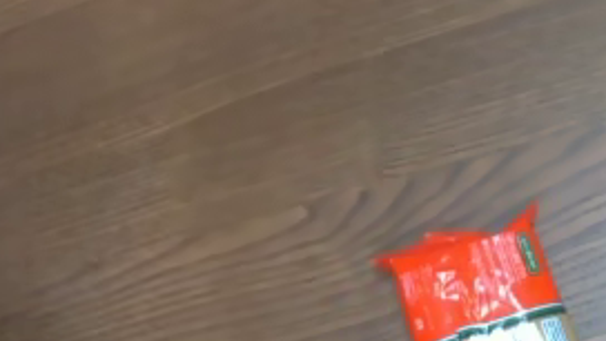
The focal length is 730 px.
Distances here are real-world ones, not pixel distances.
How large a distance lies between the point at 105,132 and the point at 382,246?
22.8 centimetres

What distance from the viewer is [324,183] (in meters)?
0.463

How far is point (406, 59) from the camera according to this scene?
0.470 metres

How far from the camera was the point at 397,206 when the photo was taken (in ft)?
1.429

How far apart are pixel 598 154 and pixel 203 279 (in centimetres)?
25.5

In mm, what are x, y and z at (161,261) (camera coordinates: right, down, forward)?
(-88, 60, 492)

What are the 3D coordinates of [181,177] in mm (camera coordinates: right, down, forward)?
(-77, 6, 509)

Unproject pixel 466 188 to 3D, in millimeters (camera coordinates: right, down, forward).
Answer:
(97, 10, 421)

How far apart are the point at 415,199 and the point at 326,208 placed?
0.189 feet

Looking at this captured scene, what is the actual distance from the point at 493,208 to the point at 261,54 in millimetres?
200

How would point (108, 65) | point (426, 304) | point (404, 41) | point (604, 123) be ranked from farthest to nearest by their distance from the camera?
point (108, 65), point (404, 41), point (604, 123), point (426, 304)

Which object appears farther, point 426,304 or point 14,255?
point 14,255

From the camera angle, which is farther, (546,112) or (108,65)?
(108,65)

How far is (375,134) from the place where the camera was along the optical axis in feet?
1.508

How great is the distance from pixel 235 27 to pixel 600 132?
0.266 metres

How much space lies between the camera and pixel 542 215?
0.396 meters

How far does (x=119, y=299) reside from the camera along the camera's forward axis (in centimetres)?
49.5

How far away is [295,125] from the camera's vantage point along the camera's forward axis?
19.17 inches

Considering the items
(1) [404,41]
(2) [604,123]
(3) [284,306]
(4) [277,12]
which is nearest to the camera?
(2) [604,123]

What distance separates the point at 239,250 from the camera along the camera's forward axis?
1.545 ft

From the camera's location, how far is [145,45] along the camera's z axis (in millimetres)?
564

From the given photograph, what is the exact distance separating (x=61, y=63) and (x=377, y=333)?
0.328 meters
